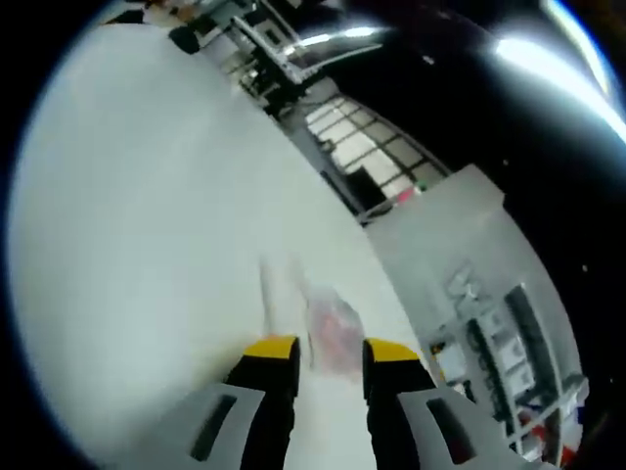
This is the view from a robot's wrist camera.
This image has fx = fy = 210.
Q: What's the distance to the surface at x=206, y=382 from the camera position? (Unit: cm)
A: Depth: 6.3 centimeters.
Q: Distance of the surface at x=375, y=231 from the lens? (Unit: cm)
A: Roughly 274.7 centimeters from the viewpoint.
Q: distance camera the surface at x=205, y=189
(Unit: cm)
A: Maybe 13.4 centimeters.
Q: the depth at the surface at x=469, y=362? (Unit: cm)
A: It's about 169.5 centimeters away.
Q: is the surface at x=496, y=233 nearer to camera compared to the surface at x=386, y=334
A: no
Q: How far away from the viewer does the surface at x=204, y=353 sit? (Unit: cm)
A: Looks like 7.2 centimeters.
